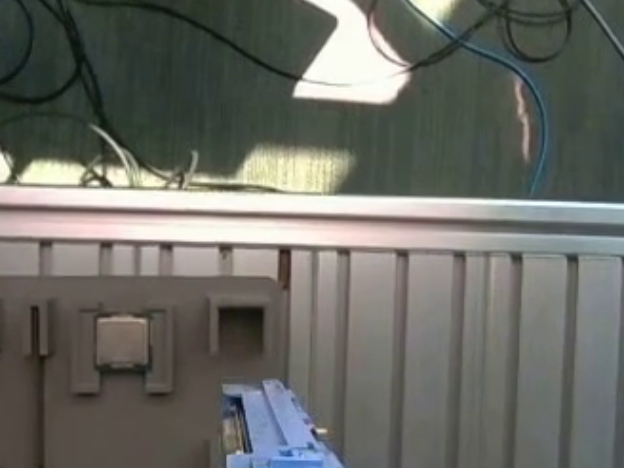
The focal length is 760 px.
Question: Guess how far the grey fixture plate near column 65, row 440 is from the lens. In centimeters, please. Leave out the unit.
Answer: 47.4

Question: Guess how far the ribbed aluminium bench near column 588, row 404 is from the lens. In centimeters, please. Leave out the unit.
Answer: 53.0

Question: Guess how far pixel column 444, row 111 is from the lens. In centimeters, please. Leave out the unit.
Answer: 140.7

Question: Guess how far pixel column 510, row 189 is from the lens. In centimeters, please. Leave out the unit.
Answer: 141.8

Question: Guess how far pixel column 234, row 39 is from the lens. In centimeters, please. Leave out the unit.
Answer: 136.4

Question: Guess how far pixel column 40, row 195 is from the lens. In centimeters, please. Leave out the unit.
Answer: 48.8

